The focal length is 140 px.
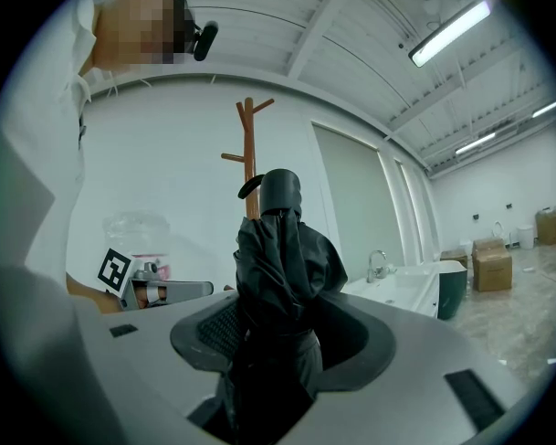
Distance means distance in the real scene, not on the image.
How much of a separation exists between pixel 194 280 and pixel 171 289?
1.716 ft

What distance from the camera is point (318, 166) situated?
41.21 inches

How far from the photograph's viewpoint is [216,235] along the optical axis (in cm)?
69.1

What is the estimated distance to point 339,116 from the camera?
1.41 metres

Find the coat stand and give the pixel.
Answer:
(250,142)

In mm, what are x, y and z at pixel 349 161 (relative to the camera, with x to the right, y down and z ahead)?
(886, -764, 1517)

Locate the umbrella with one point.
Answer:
[280, 261]

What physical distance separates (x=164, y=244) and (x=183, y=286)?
0.43m

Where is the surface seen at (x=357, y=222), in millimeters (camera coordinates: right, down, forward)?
(833, 1, 1325)

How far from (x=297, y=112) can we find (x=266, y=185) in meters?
1.47

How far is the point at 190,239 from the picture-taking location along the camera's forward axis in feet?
2.09

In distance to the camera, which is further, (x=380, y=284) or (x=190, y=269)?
(x=380, y=284)

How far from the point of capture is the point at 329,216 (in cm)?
97.5

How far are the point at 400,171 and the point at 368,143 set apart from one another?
1.00m

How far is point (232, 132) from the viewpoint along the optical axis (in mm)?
846

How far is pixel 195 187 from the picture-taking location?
2.286ft

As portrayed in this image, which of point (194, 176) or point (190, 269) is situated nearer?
point (190, 269)

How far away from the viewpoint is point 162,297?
168 millimetres

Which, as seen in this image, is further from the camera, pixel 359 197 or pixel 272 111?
pixel 359 197
